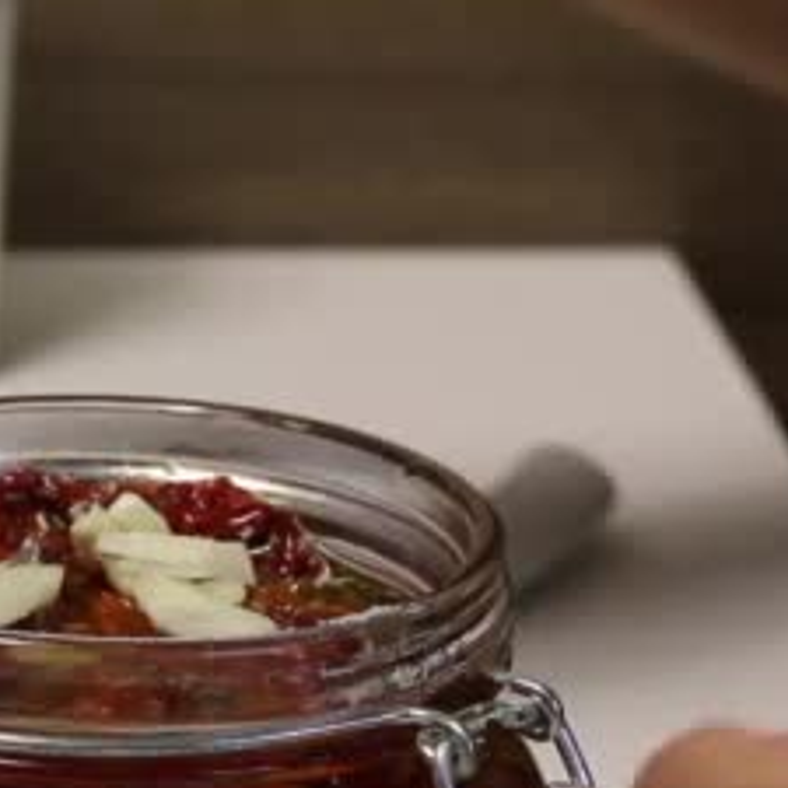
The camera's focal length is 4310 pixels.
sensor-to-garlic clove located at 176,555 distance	51.2 centimeters
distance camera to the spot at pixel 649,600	71.7 centimeters
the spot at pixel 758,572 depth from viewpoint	72.8 centimeters
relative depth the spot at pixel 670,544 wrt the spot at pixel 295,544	21.7 centimeters
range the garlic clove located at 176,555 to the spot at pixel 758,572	24.6 centimeters
